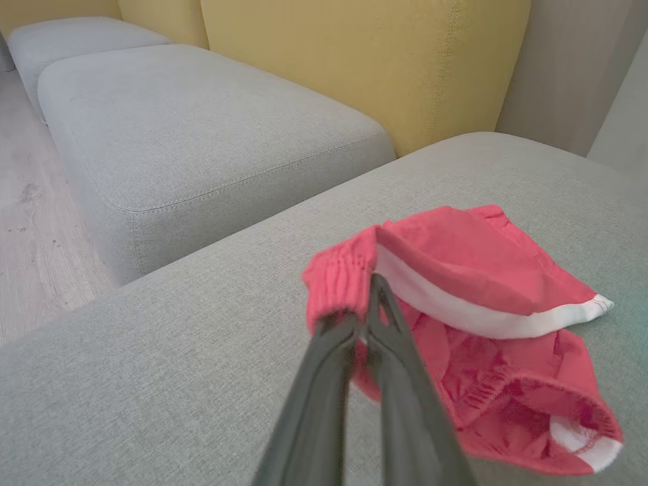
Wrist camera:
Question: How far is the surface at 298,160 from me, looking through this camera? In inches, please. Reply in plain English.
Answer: Approximately 23.3 in.

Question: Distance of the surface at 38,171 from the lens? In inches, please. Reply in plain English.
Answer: About 51.5 in.

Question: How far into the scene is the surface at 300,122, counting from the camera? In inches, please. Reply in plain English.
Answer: 26.0 in, roughly.

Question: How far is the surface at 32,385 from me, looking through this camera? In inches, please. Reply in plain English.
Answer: I'd estimate 9.6 in.

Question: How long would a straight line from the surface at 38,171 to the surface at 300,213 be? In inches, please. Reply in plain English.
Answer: About 54.7 in apart.

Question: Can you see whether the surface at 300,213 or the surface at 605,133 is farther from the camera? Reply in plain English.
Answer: I'd go with the surface at 605,133.

